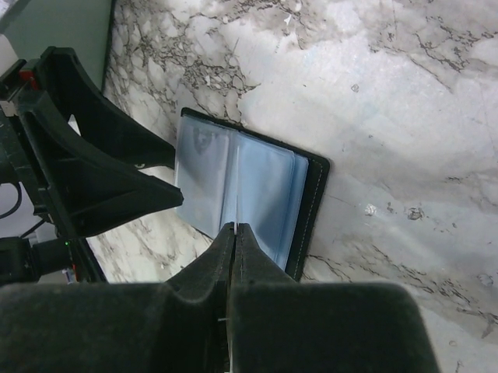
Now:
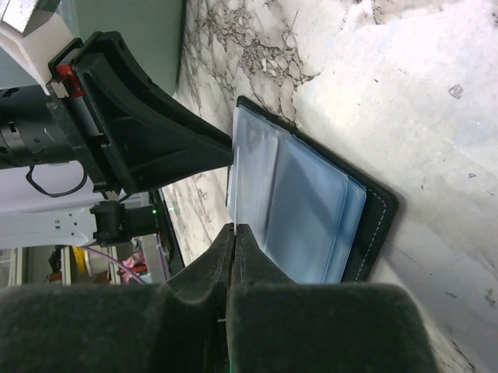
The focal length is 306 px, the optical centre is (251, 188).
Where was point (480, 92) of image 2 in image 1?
[368, 87]
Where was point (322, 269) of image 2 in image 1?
[279, 227]
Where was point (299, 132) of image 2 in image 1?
[245, 129]
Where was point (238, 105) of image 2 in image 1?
[182, 115]
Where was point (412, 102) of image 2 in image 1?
[330, 97]
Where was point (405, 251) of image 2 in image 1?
[337, 196]
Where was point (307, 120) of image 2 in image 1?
[252, 119]
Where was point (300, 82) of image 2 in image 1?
[244, 91]
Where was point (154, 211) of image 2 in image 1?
[66, 243]
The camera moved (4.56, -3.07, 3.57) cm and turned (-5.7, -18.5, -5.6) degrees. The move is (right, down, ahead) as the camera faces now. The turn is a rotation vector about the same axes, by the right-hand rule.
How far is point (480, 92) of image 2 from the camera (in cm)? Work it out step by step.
Same point in image 1: (368, 87)
Lens distortion: small
With the camera's turn undone = (368, 87) rotated by (5.7, 18.5, 5.6) degrees = (526, 46)
Parallax in x = 526 - 480 = 46 px
Pixels from centre = 526 - 251 = 275 px
Depth = (focal length · move right - pixels from centre · move ahead) / parallax = (306 · 4.56 - 275 · 3.57) / 46 = (1395.36 - 981.75) / 46 = 413.61 / 46 = 9.0 cm
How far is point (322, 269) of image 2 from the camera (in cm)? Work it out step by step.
Same point in image 1: (279, 227)
Lens distortion: small
With the camera's turn undone = (279, 227) rotated by (5.7, 18.5, 5.6) degrees = (382, 206)
Parallax in y = 206 - 269 = -63 px
Pixels from centre = 206 - 188 = 18 px
Depth = (focal length · move down - pixels from centre · move ahead) / parallax = (306 · (-3.07) - 18 · 3.57) / (-63) = (-939.42 - 64.26) / (-63) = -1003.68 / (-63) = 15.9 cm
